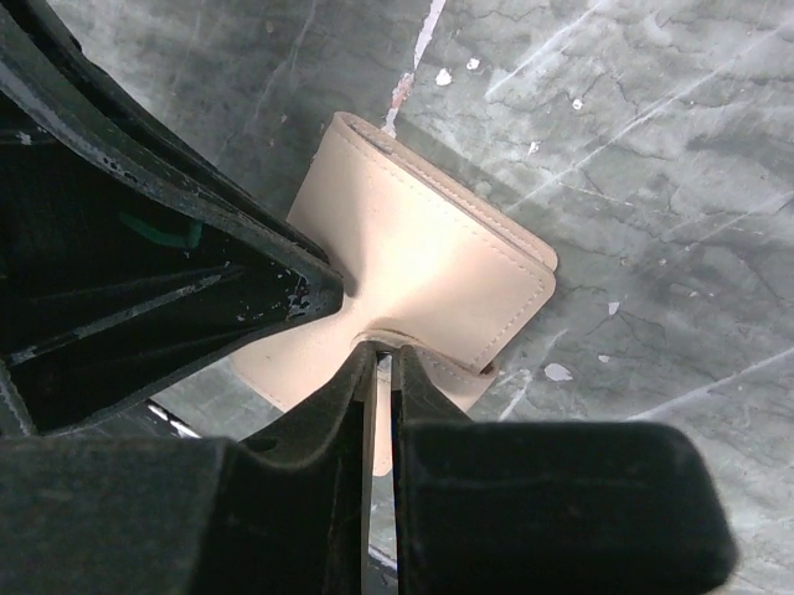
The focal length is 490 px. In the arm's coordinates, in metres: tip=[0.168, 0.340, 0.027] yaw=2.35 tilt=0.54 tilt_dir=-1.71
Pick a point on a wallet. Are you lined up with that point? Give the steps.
Wallet: pixel (444, 278)
Spot straight below the gripper: (400, 342)
Error right in the image ≈ 0.013 m
Error up in the image ≈ 0.023 m
Image right, in the arm's axes = (cos(yaw), sin(yaw)) = (cos(2.35), sin(2.35)) = (-0.703, 0.711)
Image up, in the arm's axes = (-sin(yaw), cos(yaw)) = (-0.711, -0.703)
Move = error right * image right + error up * image up = 0.013 * (-0.703, 0.711) + 0.023 * (-0.711, -0.703) = (-0.025, -0.007) m
Goal = tip + move = (0.168, 0.340) + (-0.025, -0.007) = (0.143, 0.333) m
Distance to move = sqrt((-0.025)^2 + (-0.007)^2) = 0.026 m
Lined up (within 0.02 m)? 0.026 >= 0.02, so no
